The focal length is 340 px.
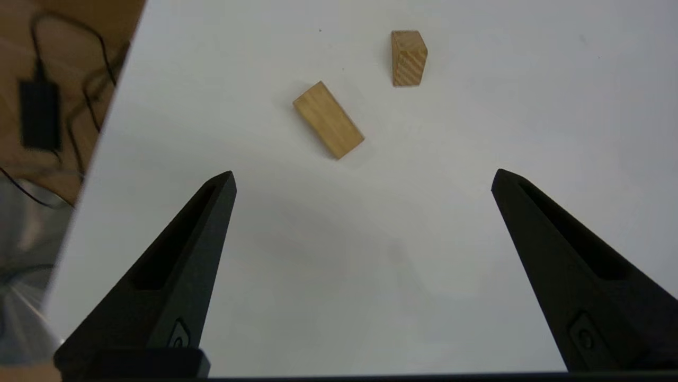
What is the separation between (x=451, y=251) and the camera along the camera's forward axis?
1.120 ft

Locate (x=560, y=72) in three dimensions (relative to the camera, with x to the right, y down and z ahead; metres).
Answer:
(0.210, -0.119, 0.328)

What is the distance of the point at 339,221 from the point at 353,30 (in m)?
0.172

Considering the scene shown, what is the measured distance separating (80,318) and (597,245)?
15.34 inches

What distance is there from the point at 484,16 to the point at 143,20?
29.8cm

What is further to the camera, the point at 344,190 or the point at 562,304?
the point at 344,190

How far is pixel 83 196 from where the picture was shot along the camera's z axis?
29.5cm

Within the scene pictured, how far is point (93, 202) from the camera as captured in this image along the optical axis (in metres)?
0.296

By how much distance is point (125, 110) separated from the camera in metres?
0.289

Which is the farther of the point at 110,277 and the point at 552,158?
the point at 552,158

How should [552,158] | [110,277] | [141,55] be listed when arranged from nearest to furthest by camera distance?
1. [141,55]
2. [110,277]
3. [552,158]

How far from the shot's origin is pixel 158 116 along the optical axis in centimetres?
29.3

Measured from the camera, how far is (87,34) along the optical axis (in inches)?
35.23

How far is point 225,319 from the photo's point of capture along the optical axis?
325 millimetres

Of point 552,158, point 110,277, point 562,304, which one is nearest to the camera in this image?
point 562,304

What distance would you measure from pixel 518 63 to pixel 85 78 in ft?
3.496

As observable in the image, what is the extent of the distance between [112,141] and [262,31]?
16.0 cm

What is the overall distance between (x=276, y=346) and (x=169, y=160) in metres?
0.202

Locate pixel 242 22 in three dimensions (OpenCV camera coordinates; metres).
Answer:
(-0.086, -0.148, 0.290)

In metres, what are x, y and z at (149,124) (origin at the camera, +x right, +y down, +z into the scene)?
(-0.168, -0.061, 0.293)

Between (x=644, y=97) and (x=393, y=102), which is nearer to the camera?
(x=393, y=102)

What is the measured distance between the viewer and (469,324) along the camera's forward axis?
0.355m

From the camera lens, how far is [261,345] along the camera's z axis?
0.332 meters
